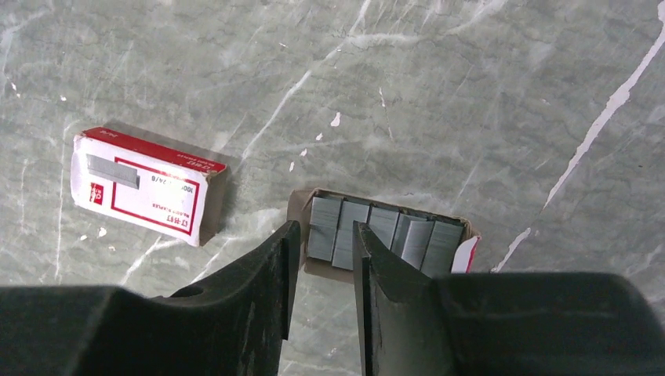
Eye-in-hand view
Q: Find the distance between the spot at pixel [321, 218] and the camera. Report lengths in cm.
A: 15.8 cm
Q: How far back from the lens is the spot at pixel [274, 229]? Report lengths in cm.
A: 17.2 cm
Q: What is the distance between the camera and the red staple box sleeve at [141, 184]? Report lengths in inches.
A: 6.2 in
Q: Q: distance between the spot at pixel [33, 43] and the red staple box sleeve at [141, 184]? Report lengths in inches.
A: 3.4 in
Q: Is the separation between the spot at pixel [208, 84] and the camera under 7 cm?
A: no
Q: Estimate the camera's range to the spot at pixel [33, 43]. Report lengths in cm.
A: 16.2 cm
